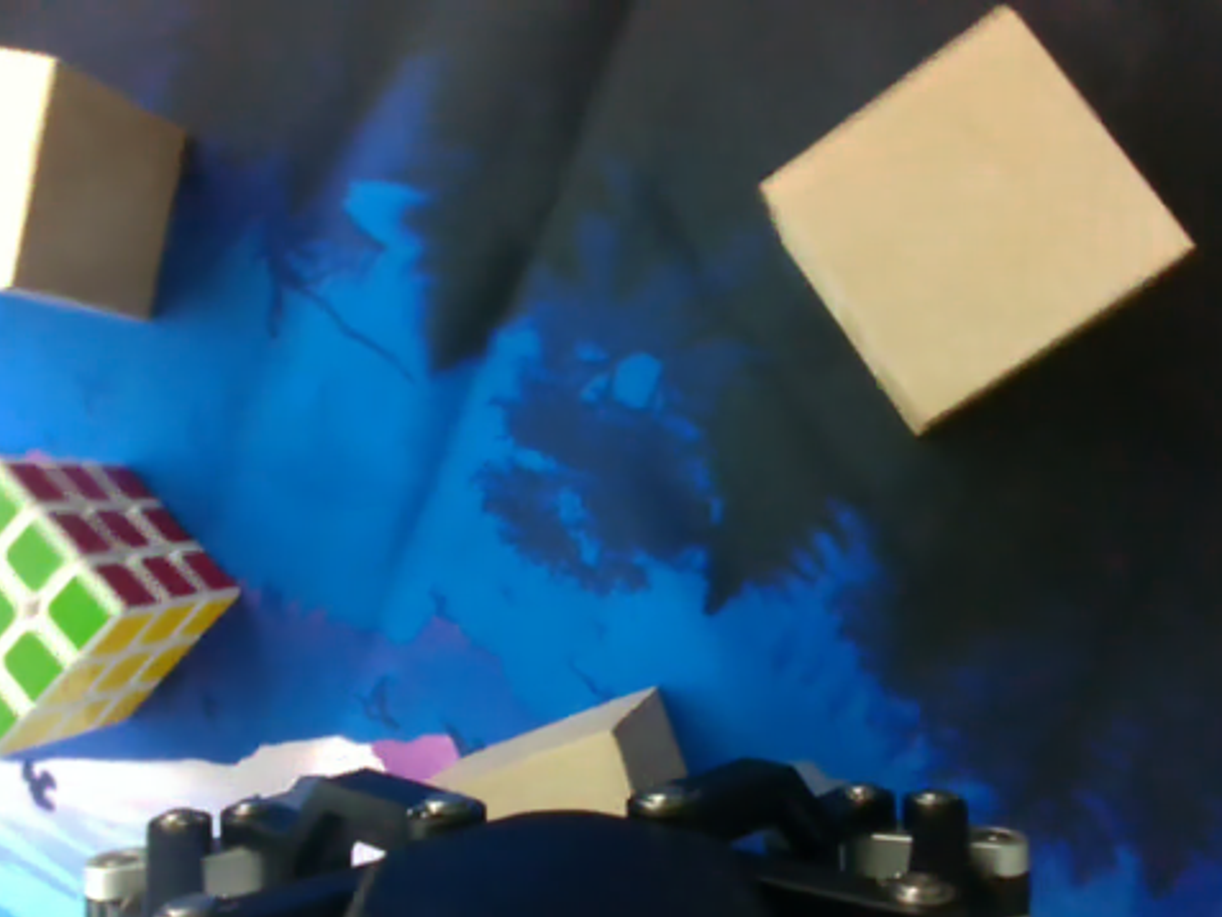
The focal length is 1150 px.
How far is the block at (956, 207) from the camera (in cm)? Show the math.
Physical size ≈ 6.0 cm
Opposite edges: (876, 98), (1056, 341)
Size in the image = √((1056 − 876)² + (341 − 98)²) = 302 px
Distance = focal length × physical size ÷ size in the image = 1150 × 6.0 ÷ 302 = 22.8 cm
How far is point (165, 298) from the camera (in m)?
0.341
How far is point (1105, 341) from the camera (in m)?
0.275
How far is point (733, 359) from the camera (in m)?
0.297
